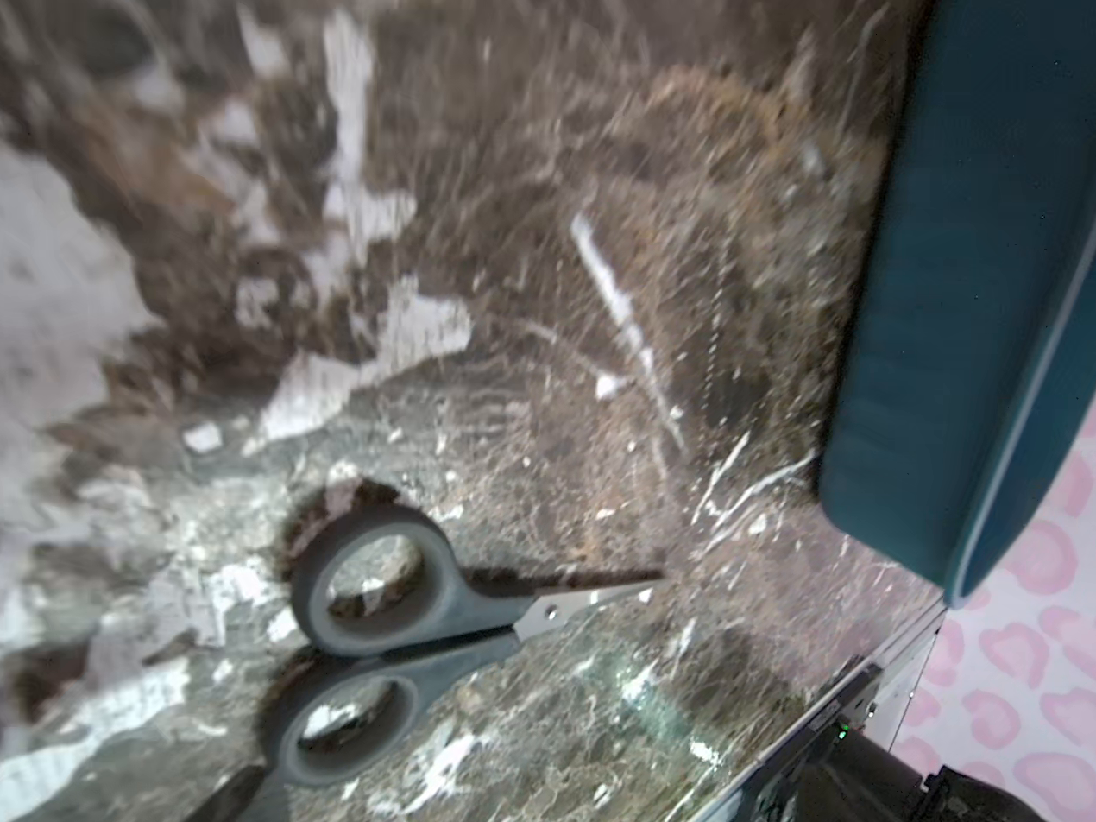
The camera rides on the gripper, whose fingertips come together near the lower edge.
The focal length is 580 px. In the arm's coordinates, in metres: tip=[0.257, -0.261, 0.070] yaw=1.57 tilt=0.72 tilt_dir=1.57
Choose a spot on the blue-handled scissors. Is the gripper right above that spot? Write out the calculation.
Blue-handled scissors: at (410, 649)
Where the gripper would land: (386, 627)
Offset right in the picture ≈ 0.006 m
Offset up in the picture ≈ -0.010 m
Picture right, in the arm's axes = (cos(yaw), sin(yaw)) = (cos(1.57), sin(1.57)) = (0.001, 1.000)
Picture up, in the arm's axes = (-sin(yaw), cos(yaw)) = (-1.000, 0.001)
Move = offset right × picture right + offset up × picture up = 0.006 × (0.001, 1.000) + (-0.010) × (-1.000, 0.001) = (0.010, 0.006) m
Target = tip + move = (0.257, -0.261) + (0.010, 0.006) = (0.267, -0.255) m
Length of the move = √(0.010² + 0.006²) = 0.012 m
Lined up (within 0.02 m)? 0.012 < 0.02, so yes
